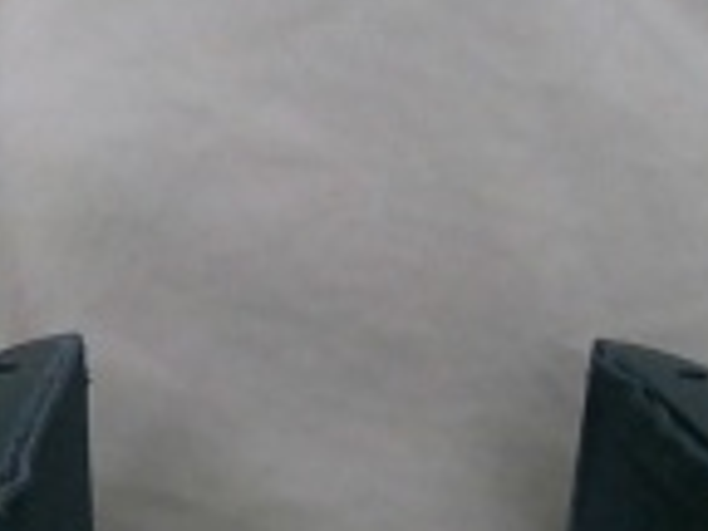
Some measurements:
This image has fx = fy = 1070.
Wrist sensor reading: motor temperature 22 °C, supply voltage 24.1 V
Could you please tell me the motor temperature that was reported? 22 °C
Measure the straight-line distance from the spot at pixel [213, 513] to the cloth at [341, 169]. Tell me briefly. Between the spot at pixel [213, 513] and the cloth at [341, 169], the distance is 0.058 m.
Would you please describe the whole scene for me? The view is blurry and mostly filled by a pale grey, softly wrinkled surface that looks like cloth. Two dark gripper fingers reach in at the lower left and lower right, well apart from each other. No separate object can be seen between them.
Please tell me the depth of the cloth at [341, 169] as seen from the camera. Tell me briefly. Relative to the camera, the cloth at [341, 169] sits at a depth of 0.166 m.
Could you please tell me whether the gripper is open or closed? The gripper is open.
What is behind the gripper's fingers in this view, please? A pale grey, cloth-like surface.
